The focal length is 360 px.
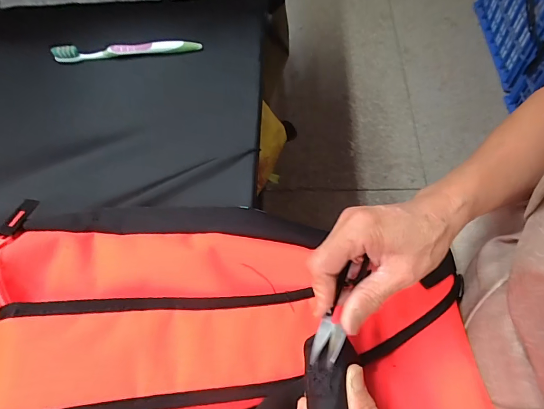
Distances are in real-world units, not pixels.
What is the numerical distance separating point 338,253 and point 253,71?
0.328 metres

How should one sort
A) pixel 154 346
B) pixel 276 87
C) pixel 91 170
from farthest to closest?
1. pixel 276 87
2. pixel 91 170
3. pixel 154 346

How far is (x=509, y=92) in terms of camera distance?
55.16 inches

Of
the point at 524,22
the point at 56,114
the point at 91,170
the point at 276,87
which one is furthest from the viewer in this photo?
the point at 524,22

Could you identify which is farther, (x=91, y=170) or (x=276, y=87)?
(x=276, y=87)

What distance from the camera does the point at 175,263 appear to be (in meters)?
0.323

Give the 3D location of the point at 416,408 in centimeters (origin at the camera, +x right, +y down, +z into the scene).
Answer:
(12.1, 17.0, 28.5)

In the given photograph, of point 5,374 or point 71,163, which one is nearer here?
point 5,374

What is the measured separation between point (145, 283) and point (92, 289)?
0.129ft

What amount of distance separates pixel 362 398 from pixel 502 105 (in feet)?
5.350

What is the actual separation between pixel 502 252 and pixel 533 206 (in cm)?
6.9

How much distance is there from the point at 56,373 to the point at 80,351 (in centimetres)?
1.8

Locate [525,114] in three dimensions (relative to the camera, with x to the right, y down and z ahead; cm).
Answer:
(24.3, -8.6, 32.0)

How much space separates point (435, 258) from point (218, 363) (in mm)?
182

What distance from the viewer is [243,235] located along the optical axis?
35.2 centimetres

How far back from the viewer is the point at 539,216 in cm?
26.3

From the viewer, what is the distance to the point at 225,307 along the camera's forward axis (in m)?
0.304

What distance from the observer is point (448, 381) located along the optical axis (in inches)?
11.52

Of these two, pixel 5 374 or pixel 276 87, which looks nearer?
pixel 5 374

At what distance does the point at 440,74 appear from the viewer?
151.6 centimetres

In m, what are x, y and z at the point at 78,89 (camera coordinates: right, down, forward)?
(-0.238, -0.144, 0.494)

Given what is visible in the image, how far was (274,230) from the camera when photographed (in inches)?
14.44

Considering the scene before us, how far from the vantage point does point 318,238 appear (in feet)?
1.227
